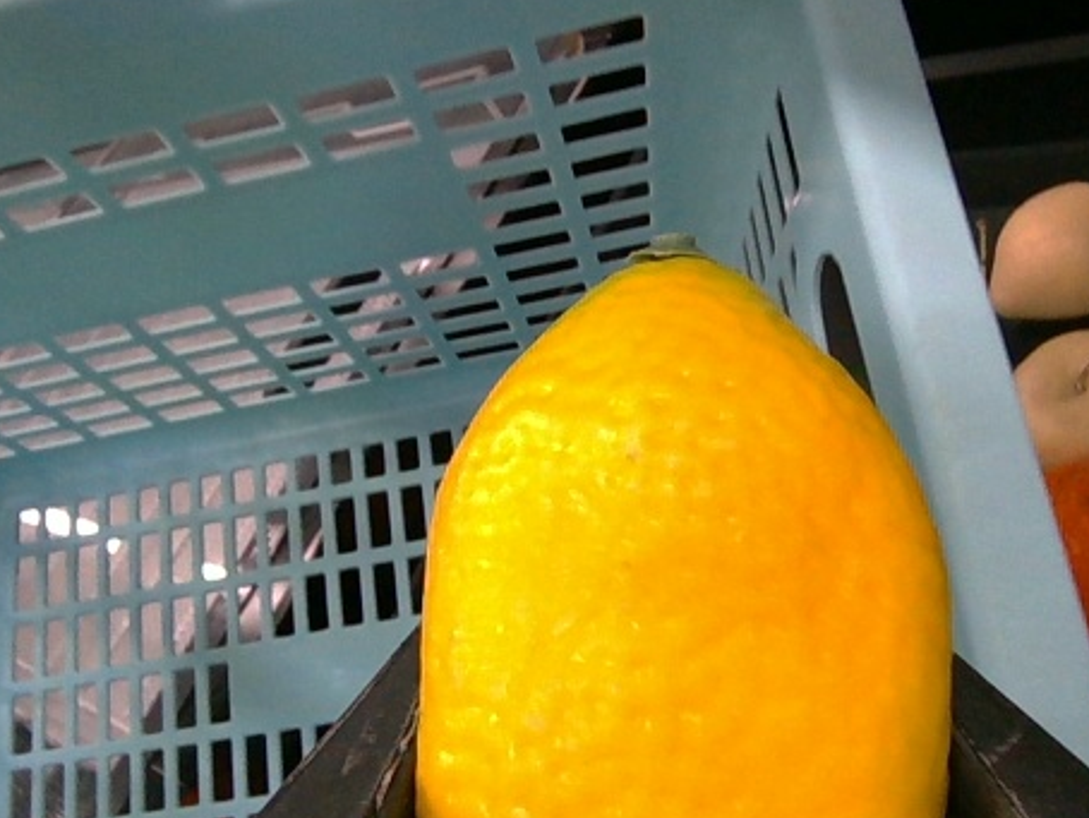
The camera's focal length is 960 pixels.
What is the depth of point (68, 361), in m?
0.302
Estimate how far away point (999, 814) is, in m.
0.070
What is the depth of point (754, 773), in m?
0.068
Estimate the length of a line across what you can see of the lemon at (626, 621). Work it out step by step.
Real span ~ 4.3 cm
Opposite edges: (423, 621), (951, 621)
Span in pixels = 951 - 423 = 528 px
